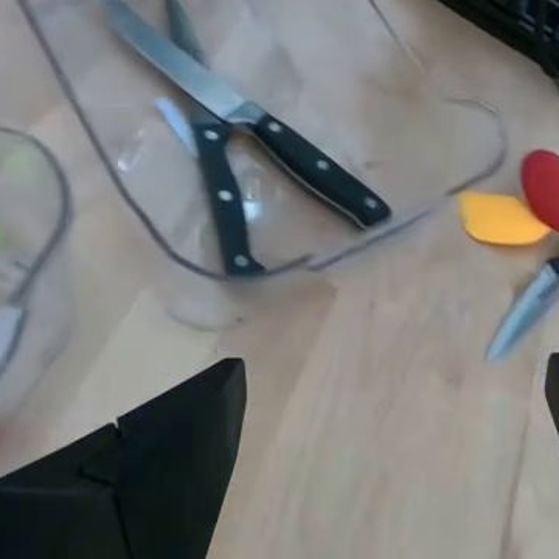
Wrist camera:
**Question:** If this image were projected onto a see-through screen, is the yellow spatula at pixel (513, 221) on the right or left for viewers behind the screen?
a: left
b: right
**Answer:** a

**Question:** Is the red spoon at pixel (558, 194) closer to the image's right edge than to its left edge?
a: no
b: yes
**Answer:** b

